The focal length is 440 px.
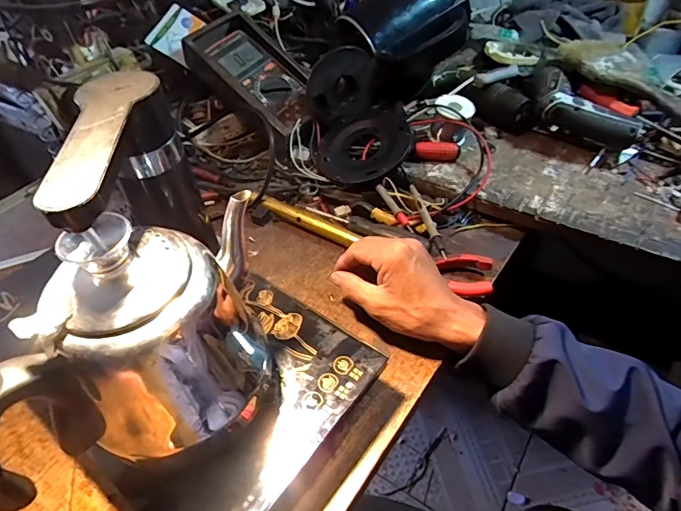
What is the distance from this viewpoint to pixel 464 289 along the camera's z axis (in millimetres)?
456

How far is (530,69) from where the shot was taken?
0.663m

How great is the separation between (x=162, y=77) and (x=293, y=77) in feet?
0.686

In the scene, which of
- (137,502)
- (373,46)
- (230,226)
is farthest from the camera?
(373,46)

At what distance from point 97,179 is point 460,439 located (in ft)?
3.665

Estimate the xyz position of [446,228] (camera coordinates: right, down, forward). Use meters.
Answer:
(0.130, -0.034, 0.544)

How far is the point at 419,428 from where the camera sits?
1153 mm

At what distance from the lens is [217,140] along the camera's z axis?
666 millimetres

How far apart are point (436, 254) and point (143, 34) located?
56.6 cm

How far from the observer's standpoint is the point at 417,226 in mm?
526

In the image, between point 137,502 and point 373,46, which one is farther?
point 373,46

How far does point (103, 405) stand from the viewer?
10.52 inches

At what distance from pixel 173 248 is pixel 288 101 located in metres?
0.428

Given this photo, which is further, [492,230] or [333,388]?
[492,230]

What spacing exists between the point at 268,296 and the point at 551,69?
488mm

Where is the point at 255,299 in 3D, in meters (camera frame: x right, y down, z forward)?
(-0.080, 0.042, 0.420)

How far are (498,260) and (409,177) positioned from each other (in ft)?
0.514

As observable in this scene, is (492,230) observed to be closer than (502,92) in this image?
Yes

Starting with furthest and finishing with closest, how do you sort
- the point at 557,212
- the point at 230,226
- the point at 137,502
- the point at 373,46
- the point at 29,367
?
the point at 373,46
the point at 557,212
the point at 137,502
the point at 230,226
the point at 29,367

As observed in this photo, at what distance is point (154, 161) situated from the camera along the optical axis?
32.6 cm

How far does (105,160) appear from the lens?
0.782 feet

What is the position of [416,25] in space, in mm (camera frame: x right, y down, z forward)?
(107, -323, 624)

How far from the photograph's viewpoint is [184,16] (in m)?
0.687
